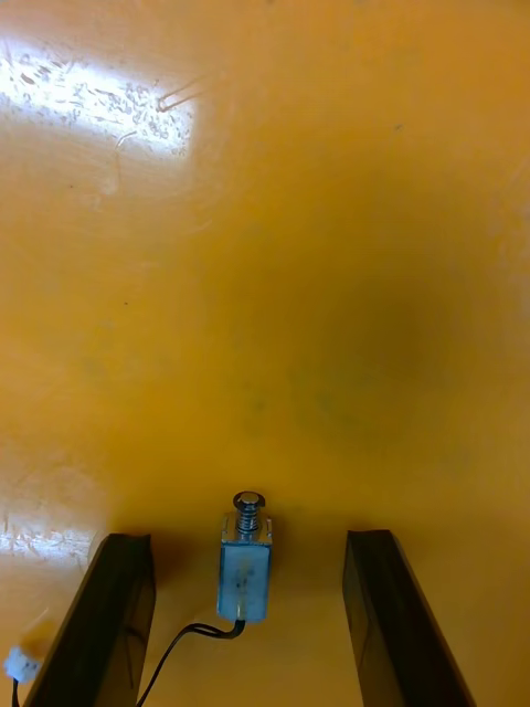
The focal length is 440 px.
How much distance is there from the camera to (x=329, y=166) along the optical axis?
0.271ft

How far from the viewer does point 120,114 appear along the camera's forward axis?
0.079 metres

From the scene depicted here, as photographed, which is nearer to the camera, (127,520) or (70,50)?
(70,50)

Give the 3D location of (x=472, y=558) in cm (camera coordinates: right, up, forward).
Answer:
(5.4, -5.3, 10.6)

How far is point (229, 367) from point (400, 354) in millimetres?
37

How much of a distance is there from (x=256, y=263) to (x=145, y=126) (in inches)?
1.28

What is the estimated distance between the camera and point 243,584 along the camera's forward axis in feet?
0.305

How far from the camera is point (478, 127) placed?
0.082m

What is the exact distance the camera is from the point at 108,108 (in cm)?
7.9

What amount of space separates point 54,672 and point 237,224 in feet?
0.268

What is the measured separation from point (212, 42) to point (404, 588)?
10.7cm

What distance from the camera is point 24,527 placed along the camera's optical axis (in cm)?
10.0

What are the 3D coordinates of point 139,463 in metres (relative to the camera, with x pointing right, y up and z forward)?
(-0.026, -0.027, 0.097)

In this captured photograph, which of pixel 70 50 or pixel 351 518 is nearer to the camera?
pixel 70 50

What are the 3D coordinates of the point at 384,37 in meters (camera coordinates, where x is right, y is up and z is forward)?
(0.023, 0.055, 0.077)

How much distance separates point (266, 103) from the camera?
0.079 metres

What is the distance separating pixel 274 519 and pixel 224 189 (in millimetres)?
74

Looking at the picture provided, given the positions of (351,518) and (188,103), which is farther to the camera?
(351,518)

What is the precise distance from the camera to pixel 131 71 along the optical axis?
0.077 meters

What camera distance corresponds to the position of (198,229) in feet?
0.278

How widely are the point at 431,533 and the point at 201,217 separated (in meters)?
0.090
